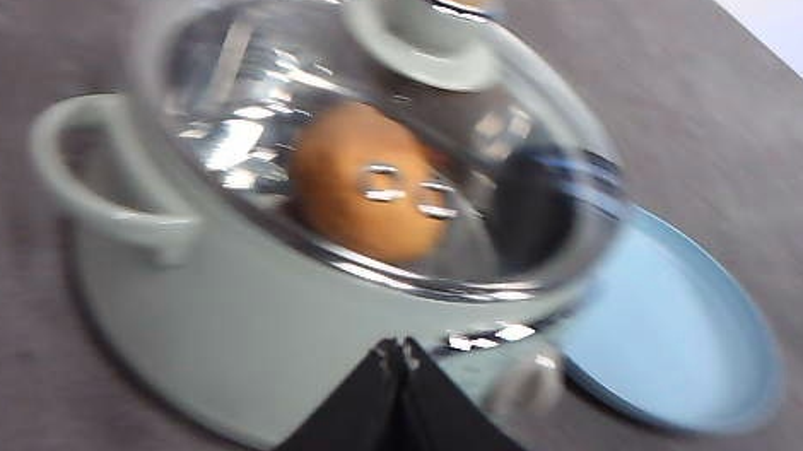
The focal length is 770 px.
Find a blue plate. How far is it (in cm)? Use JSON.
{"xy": [670, 342], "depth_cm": 52.1}
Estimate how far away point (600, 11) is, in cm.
94.6
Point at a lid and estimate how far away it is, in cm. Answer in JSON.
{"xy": [359, 105], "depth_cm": 41.2}
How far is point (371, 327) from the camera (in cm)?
27.8
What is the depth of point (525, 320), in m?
0.302
